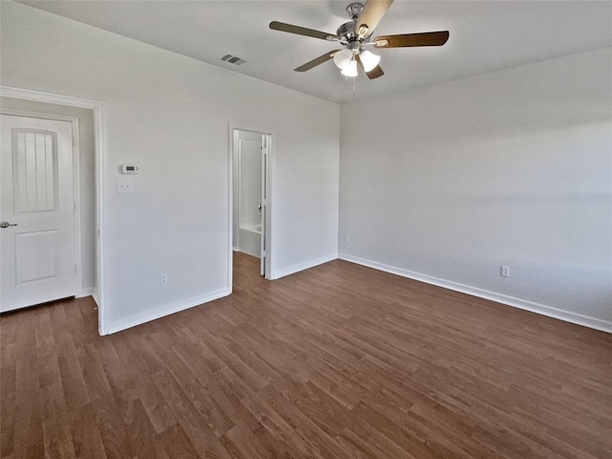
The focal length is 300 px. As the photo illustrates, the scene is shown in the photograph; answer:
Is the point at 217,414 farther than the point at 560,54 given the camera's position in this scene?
No

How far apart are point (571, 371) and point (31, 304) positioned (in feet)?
17.3

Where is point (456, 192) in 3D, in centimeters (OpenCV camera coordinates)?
(202, -49, 400)

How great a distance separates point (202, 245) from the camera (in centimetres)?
354

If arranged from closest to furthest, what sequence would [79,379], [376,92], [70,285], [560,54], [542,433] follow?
[542,433] → [79,379] → [560,54] → [70,285] → [376,92]

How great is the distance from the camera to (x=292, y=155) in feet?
14.7

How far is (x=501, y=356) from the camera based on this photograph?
259cm

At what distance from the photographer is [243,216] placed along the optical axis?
6066 mm

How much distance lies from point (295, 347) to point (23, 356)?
2.24m

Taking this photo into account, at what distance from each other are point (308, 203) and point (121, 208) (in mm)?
2706

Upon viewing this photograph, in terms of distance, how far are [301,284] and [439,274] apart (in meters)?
1.97

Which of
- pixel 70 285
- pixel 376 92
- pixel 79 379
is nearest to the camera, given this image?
pixel 79 379

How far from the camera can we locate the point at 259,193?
6281 mm

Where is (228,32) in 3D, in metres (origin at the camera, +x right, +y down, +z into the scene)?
(-0.69, -1.74, 2.63)

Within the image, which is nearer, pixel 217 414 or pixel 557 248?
pixel 217 414

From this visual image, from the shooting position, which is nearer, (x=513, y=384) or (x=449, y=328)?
(x=513, y=384)

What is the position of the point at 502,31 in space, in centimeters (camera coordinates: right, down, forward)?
(169, -170, 256)

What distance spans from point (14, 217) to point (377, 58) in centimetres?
391

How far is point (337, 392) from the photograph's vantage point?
212 cm

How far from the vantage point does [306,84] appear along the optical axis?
409cm

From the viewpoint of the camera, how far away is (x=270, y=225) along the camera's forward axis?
4328 mm

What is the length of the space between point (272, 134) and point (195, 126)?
1131 millimetres

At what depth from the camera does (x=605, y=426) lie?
73.3 inches
